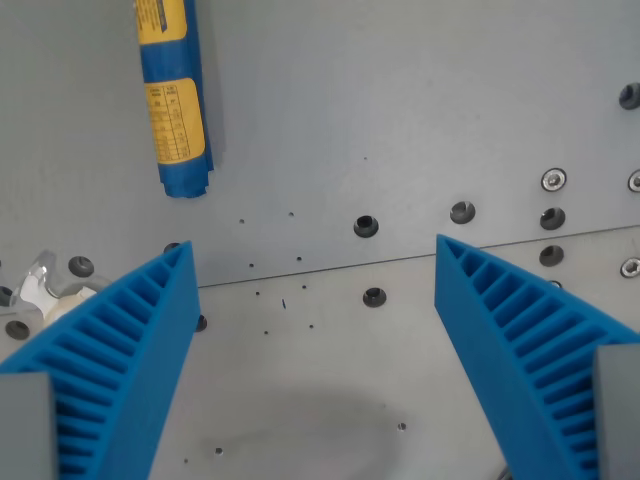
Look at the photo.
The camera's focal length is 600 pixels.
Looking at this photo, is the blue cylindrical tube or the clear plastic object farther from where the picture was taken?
The clear plastic object.
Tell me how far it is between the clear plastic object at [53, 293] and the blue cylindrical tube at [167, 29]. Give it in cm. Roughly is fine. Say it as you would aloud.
Twenty-two centimetres.
